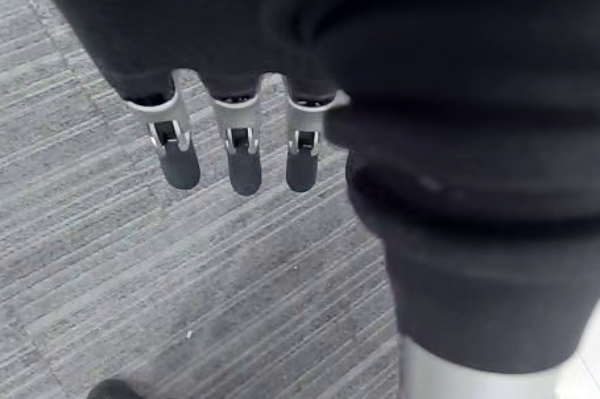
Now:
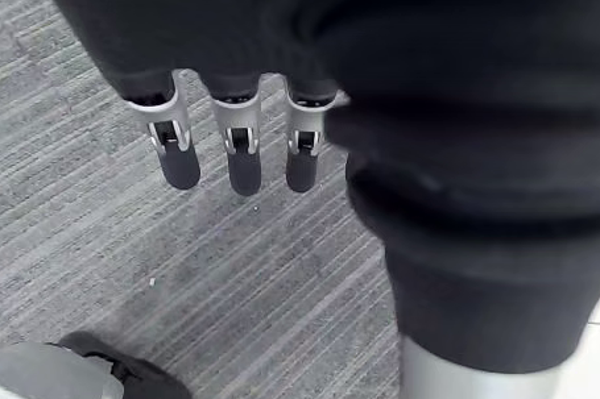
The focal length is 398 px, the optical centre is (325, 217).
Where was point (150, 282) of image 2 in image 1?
[188, 334]
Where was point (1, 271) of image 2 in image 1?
[50, 314]
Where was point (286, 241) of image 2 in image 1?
[323, 302]
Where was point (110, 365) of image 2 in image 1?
out of view
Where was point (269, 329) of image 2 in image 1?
[299, 393]
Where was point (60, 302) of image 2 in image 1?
[99, 348]
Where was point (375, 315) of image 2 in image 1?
hidden
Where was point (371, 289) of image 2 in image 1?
hidden
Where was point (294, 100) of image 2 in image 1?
on the gripper
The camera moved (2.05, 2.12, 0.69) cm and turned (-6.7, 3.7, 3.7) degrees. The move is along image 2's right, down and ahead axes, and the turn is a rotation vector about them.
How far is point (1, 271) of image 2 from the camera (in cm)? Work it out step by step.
In image 1: (50, 314)
Lens distortion: small
Corrected for the turn = (50, 314) rotated by (6.7, -3.7, -3.7) degrees = (23, 288)
Shift in x = 23 - 1 = 22 px
Pixels from centre = 23 - 325 = -302 px
Depth = (focal length · move right - pixels from centre · move ahead) / shift = (398 · 2.05 - (-302) · 0.69) / 22 = (815.9 - (-208.38)) / 22 = 1024.28 / 22 = 46.6 cm
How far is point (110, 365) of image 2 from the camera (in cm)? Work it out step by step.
In image 1: out of view, so can't triangulate
Estimated depth ≈ 46.6 cm
